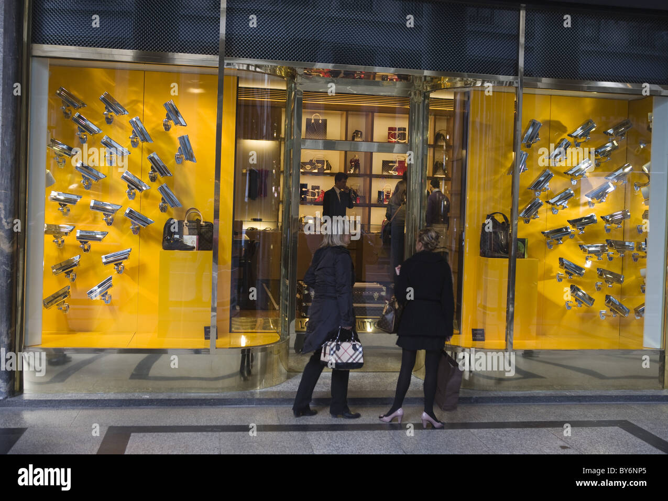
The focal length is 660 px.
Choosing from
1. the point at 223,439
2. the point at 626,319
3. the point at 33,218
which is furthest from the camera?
the point at 626,319

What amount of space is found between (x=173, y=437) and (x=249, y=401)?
0.96 meters

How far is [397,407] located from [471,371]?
48.2 inches

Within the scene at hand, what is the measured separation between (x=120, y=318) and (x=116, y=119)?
169 centimetres

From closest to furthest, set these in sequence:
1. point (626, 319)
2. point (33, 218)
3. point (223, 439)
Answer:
point (223, 439), point (33, 218), point (626, 319)

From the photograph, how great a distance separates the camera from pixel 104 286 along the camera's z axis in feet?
18.5

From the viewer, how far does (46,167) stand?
17.5ft

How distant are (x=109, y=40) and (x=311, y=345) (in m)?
2.91

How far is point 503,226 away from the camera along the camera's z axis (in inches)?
238

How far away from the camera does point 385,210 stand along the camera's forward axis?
6.45 meters

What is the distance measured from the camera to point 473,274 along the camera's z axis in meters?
6.16

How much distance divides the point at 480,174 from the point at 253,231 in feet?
7.04

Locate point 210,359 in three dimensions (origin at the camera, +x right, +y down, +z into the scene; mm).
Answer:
(-1016, 901, 5462)

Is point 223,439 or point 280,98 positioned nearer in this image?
point 223,439

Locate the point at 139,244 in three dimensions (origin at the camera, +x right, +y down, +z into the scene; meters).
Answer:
(-1.68, -0.05, 5.71)

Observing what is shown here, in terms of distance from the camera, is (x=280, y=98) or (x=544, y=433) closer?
(x=544, y=433)

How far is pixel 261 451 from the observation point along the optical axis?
4241 mm

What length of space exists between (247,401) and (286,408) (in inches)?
12.9

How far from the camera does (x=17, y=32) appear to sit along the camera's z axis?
5.06 metres

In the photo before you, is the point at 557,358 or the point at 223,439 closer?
the point at 223,439

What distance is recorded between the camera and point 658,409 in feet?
18.6

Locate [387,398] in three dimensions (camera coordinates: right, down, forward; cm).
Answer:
(44, 123, 550)

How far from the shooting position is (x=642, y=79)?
607 centimetres
